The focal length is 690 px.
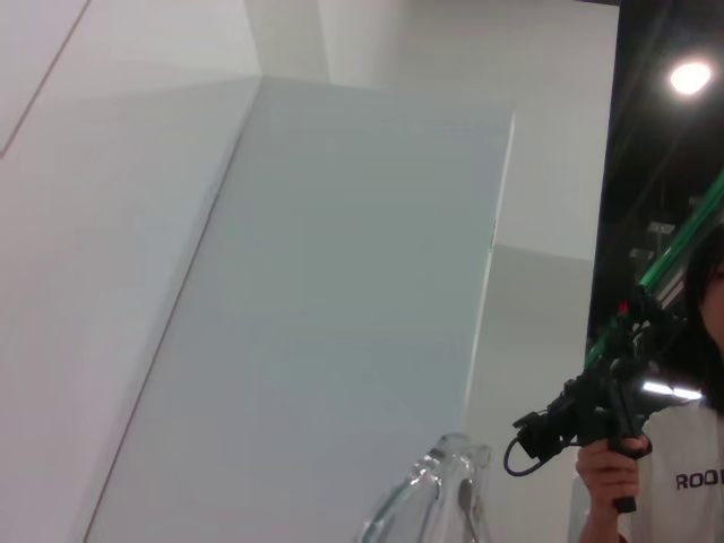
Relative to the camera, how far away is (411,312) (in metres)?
0.900

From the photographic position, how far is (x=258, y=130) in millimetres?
1027

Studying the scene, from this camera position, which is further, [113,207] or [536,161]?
[536,161]

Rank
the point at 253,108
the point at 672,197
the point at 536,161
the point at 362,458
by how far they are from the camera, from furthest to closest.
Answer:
the point at 672,197 > the point at 536,161 > the point at 253,108 > the point at 362,458

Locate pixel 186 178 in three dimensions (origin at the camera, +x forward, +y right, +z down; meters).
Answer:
(0.892, -0.218, -0.125)

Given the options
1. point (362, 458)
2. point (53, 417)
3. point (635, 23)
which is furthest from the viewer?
point (635, 23)

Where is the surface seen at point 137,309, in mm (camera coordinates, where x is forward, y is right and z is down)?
(831, -261, 41)

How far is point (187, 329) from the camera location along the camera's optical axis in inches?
35.62

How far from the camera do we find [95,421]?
78.1 cm

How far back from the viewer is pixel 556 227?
2060 mm

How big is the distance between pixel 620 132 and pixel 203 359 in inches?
147.66

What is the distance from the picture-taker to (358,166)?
99.6 centimetres

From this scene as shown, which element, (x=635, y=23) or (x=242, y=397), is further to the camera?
(x=635, y=23)

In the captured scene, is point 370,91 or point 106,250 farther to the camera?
point 370,91

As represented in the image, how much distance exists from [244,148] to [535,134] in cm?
143.1

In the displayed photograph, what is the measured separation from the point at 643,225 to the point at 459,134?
402.5cm

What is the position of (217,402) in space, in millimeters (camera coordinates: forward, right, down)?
(862, -171, 159)

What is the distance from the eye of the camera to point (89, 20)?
2.105ft

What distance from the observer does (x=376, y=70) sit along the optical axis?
2.110 metres

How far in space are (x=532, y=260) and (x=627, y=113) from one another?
2339mm

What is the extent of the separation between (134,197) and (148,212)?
4.0cm

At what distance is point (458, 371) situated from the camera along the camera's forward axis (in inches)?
34.16

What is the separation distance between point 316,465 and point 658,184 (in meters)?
4.001
